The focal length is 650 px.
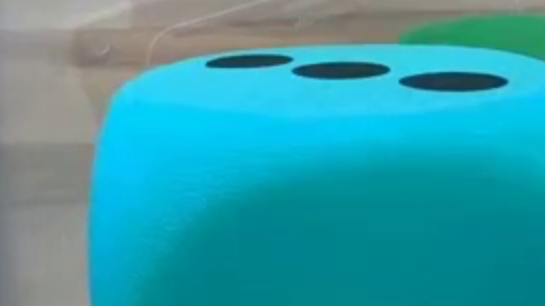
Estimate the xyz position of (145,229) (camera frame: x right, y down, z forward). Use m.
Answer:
(-0.015, 0.009, 0.079)

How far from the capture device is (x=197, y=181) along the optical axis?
77 millimetres

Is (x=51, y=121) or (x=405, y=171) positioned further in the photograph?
(x=51, y=121)

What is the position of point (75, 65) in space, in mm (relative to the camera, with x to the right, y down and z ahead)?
(-78, -34, 267)

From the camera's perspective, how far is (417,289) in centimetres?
8.0

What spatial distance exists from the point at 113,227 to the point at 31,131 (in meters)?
0.20

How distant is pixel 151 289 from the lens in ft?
0.26

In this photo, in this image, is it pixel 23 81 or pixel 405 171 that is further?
pixel 23 81

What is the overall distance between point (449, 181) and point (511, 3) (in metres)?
0.22

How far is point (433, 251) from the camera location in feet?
0.26

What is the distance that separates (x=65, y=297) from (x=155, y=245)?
0.20 m

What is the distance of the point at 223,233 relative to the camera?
0.08 meters

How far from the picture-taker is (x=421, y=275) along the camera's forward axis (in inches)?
3.11

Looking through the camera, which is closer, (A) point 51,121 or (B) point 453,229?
(B) point 453,229

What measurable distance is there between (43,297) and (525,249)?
0.23 meters

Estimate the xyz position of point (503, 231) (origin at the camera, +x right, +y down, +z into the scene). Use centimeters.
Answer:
(2.9, 1.0, 7.8)

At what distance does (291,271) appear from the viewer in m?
0.08

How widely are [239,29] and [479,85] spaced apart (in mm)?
188

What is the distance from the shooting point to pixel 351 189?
77 millimetres

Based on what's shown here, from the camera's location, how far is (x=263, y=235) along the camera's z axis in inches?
3.05
